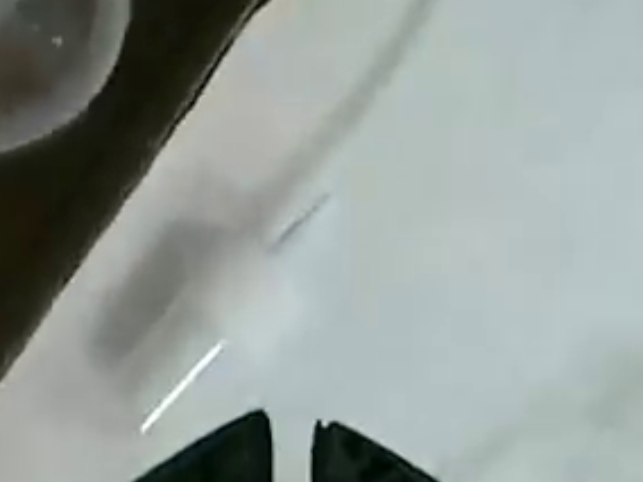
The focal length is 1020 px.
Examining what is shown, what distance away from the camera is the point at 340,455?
5.02 inches

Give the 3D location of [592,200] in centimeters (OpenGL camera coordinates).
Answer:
(6.3, 1.0, -23.9)

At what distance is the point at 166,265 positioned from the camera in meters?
0.22

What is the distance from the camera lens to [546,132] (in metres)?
0.24

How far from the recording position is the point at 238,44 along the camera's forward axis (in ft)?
0.73

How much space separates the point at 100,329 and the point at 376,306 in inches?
2.35

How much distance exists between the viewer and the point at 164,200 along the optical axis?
0.718ft

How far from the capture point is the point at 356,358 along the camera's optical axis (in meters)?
0.22

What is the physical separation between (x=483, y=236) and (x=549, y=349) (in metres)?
0.03

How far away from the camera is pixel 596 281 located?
238mm

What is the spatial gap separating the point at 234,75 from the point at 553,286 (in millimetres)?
86

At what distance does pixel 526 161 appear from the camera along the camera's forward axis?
23.6 centimetres

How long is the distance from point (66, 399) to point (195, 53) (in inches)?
3.01

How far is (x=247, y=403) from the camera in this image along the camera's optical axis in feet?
0.72

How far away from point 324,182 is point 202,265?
0.03m

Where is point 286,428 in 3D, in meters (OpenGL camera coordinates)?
(-0.008, -0.041, -0.221)

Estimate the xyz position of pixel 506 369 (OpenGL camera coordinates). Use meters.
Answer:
(0.043, -0.030, -0.232)
